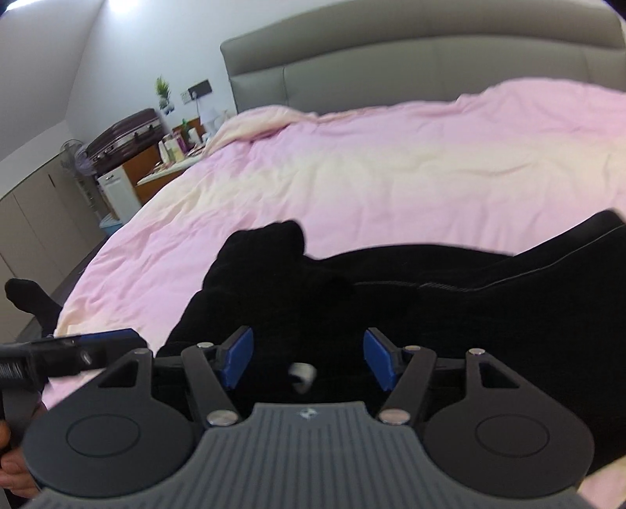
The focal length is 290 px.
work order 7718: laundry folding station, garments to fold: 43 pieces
How far back from the lens is the spot at pixel [255, 83]? Answer: Roughly 109.2 centimeters.
Of the spot at pixel [326, 143] and the headboard at [430, 59], which is a longer way from the camera? Answer: The headboard at [430, 59].
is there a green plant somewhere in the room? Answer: yes, there's a small green plant near the wall at the back left.
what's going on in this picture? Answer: a gripper with blue-tipped fingers is in front of a black piece of clothing lying on a bed with pink and cream bedding in a bedroom.
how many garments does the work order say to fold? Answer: 43 pieces
Need depth of the bed at [391, 165] from the camera. Answer: Roughly 45.6 centimeters.
